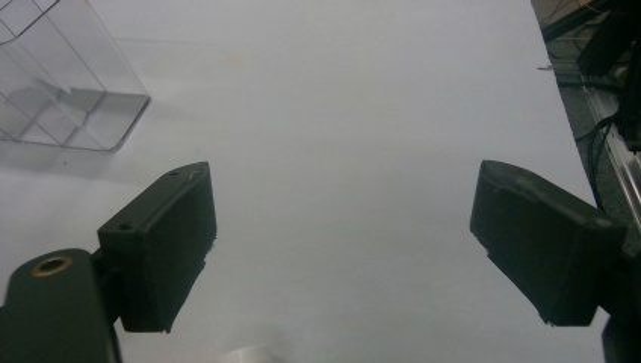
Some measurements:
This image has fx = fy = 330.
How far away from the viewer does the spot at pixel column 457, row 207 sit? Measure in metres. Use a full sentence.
The estimated depth of the spot at pixel column 457, row 207 from the camera is 0.187 m.

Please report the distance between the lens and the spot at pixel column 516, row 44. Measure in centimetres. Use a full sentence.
In camera coordinates, the spot at pixel column 516, row 44 has a depth of 25.9 cm.

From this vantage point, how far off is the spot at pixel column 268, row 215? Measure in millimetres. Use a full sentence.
The range from the camera to the spot at pixel column 268, row 215 is 194 mm.

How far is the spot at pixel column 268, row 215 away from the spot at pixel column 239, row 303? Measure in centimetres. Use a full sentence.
A straight line from the spot at pixel column 268, row 215 to the spot at pixel column 239, row 303 would be 5.1 cm long.

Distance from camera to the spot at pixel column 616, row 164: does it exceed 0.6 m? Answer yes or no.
yes

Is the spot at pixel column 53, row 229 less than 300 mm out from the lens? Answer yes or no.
yes

